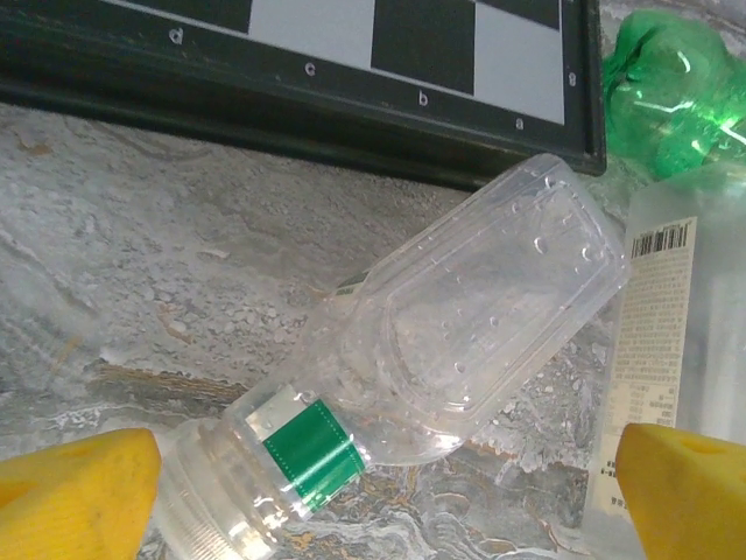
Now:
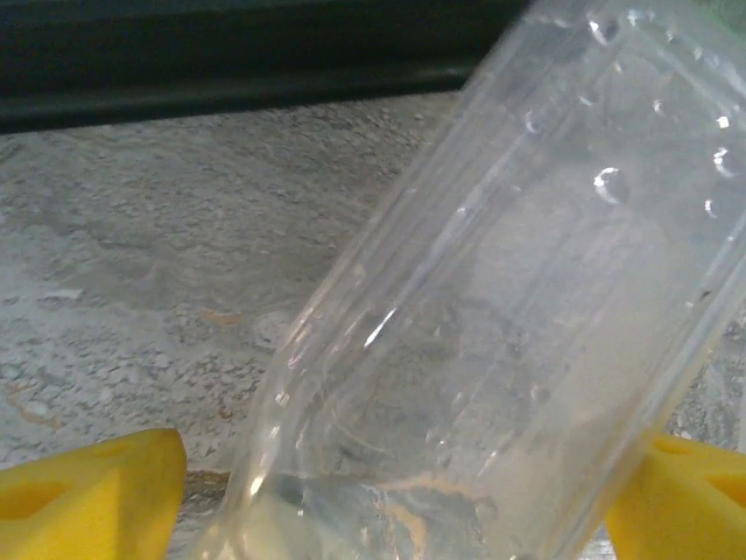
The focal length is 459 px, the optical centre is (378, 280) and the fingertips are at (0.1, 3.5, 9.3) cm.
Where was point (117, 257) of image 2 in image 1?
[257, 237]
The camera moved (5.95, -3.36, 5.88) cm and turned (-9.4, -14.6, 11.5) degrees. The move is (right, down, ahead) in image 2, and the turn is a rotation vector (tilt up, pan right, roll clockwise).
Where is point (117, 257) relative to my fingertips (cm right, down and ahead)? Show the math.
Same point in image 1: (257, 237)
Lens distortion: small
With the camera's turn undone = (257, 237) rotated by (9.4, 14.6, -11.5) degrees = (361, 176)
Disparity in x = 361 − 117 = 244 px
Pixels from centre = 361 − 378 = -17 px
Depth = (focal length × move right − pixels from centre × move ahead) / disparity = (459 × 5.95 − (-17) × 5.88) / 244 = (2731.05 − (-99.96)) / 244 = 2831.01 / 244 = 11.6 cm
Right of the camera = (x − centre x) × depth / focal length = (117 − 378) × 11.6 / 459 = -6.6 cm
Down from the camera = (y − centre y) × depth / focal length = (257 − 280) × 11.6 / 459 = -0.6 cm
Offset = (right, down, depth) − fingertips = (-6.6, -0.6, 11.6) − (0.1, 3.5, 9.3) = (-6.7, -4.1, 2.3) cm
Is that point where the fingertips would close? no
